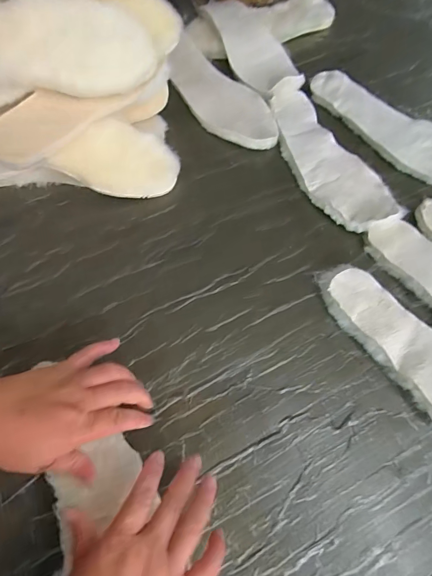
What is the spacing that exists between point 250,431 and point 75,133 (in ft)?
1.31

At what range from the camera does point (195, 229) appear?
497mm

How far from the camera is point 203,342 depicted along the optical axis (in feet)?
1.43

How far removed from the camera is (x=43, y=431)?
0.31 meters

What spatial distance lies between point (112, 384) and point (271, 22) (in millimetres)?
617

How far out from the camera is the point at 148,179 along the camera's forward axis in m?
0.49

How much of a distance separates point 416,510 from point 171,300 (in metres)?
0.34

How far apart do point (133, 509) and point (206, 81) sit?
0.57 meters

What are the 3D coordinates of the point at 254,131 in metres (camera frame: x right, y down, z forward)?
(0.057, -0.228, 0.550)

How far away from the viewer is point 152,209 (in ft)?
1.68

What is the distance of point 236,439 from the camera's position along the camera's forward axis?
0.40 meters

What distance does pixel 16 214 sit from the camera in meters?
0.49

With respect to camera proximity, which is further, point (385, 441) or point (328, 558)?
point (385, 441)

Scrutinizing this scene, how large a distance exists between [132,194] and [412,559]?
50.0 cm

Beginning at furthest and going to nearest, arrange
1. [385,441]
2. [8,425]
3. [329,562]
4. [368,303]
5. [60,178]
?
[60,178] > [368,303] > [385,441] > [329,562] > [8,425]

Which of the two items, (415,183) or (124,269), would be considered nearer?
(124,269)

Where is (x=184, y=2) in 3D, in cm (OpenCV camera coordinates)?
(-6.0, -54.2, 71.8)

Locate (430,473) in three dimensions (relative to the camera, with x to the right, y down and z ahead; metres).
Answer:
(0.222, 0.192, 0.391)

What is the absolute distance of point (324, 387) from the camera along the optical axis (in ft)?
1.39

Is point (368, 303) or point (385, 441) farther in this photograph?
point (368, 303)

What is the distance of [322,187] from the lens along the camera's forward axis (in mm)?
516

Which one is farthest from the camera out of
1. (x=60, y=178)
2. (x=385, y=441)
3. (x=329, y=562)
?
(x=60, y=178)

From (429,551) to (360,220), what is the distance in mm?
361
